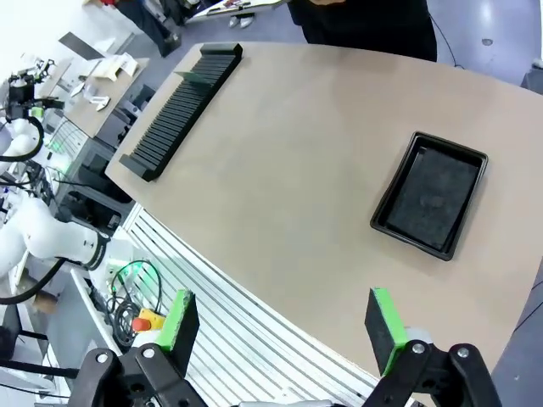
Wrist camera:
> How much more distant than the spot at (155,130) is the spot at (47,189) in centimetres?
With the spot at (155,130) set to zero depth, the spot at (47,189) sits at 75.5 centimetres.
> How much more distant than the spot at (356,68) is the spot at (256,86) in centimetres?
With the spot at (356,68) set to zero depth, the spot at (256,86) sits at 13.1 centimetres.
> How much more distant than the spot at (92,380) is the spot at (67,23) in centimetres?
With the spot at (92,380) set to zero depth, the spot at (67,23) sits at 291.0 centimetres.
